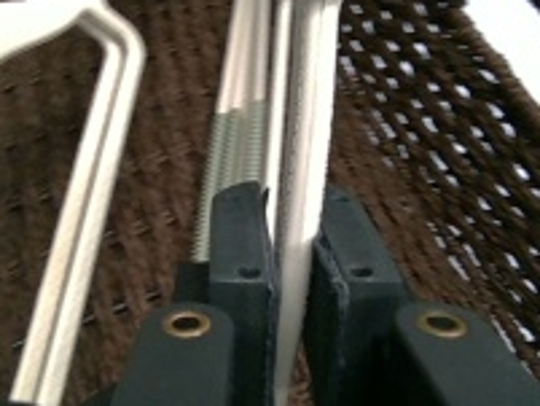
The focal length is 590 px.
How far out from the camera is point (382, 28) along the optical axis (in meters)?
0.255

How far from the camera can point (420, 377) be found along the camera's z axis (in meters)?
0.066

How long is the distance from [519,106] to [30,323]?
18.5cm

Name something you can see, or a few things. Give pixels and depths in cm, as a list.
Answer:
- basket (509,200): 22.3 cm

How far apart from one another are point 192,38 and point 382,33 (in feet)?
0.281

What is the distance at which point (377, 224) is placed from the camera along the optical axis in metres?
0.248

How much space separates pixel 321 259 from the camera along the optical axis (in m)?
0.087

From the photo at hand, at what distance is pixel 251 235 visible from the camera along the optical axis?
9.3 centimetres

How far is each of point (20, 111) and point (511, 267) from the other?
20.2 centimetres

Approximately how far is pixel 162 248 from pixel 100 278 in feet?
0.084

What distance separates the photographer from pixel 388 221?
250mm

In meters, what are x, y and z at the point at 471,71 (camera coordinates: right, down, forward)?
(0.075, -0.049, 0.224)

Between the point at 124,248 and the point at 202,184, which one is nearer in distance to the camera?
the point at 124,248

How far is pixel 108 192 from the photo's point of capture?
21.5 centimetres

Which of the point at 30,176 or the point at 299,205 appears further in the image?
the point at 30,176

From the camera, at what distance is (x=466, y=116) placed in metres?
0.230

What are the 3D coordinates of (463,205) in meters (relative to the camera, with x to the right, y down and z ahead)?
(0.077, 0.001, 0.241)

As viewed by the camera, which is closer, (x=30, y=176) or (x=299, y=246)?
(x=299, y=246)
